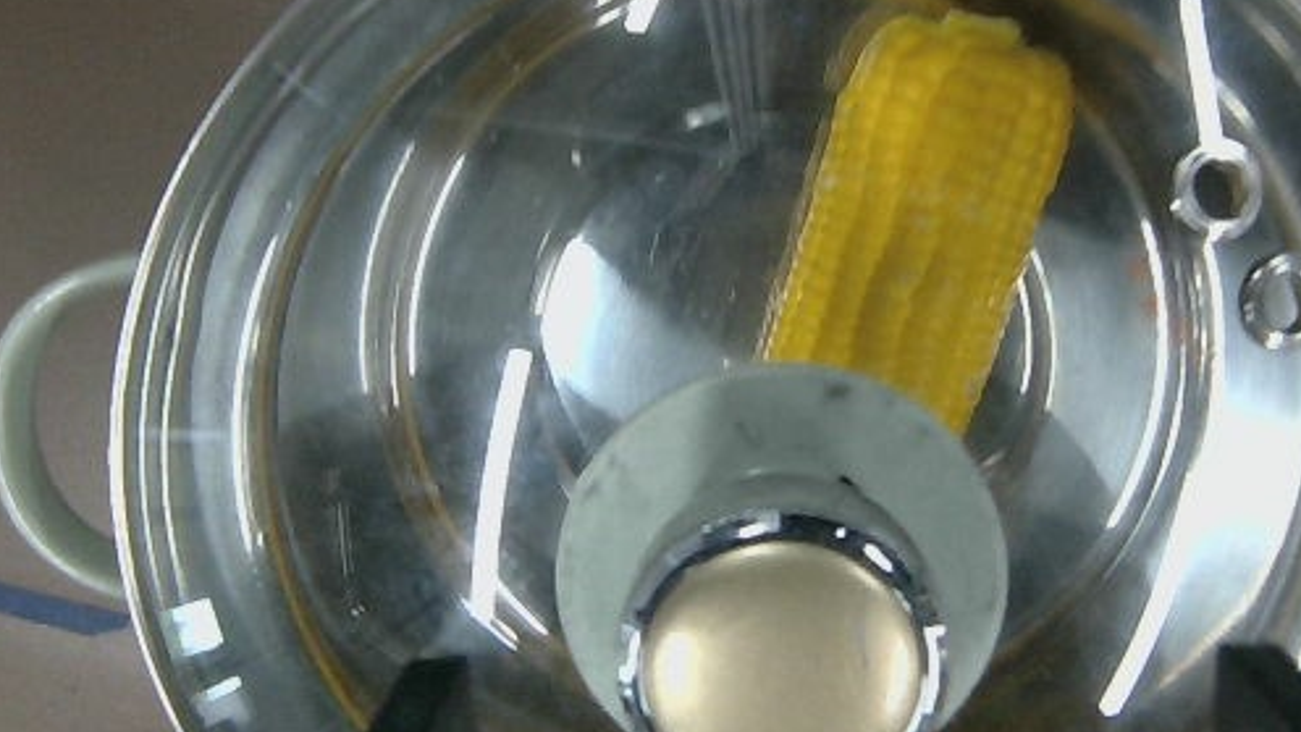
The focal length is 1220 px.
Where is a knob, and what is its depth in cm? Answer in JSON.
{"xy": [780, 670], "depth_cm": 15.9}
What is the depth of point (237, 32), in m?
0.341
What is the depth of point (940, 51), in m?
0.243
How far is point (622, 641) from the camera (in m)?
0.164
